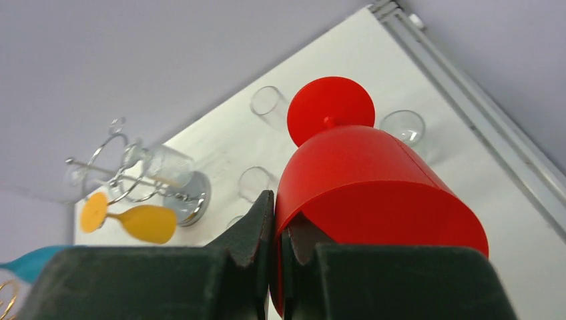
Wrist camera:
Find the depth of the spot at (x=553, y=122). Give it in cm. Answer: 41.5 centimetres
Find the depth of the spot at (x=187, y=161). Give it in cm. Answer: 56.9 centimetres
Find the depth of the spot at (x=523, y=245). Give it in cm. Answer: 41.9 centimetres
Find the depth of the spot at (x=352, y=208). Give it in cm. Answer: 13.8 centimetres
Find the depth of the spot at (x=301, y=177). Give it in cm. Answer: 11.3 centimetres
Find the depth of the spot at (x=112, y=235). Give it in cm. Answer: 85.1 centimetres
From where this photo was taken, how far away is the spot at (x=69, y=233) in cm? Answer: 95.2 centimetres
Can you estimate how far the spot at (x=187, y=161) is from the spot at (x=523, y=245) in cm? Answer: 57.2 centimetres
